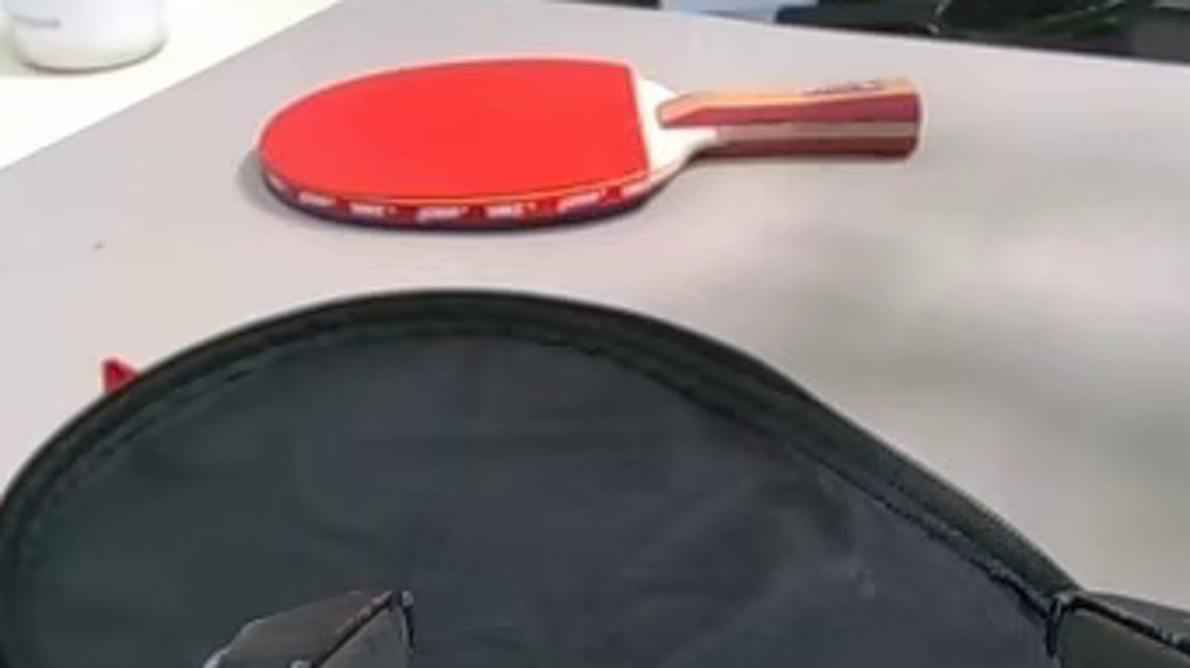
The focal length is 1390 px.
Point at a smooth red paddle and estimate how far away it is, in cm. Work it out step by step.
Location: (477, 145)
Edge pixels: (260, 143), (915, 143)
Span in pixels = 915 - 260 = 655 px
Physical span ≈ 24.9 cm
Distance = focal length * physical span / span in pixels = 1390 * 24.9 / 655 = 52.8 cm
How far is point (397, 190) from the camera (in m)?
0.484
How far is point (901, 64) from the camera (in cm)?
61.7
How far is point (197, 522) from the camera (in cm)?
32.3
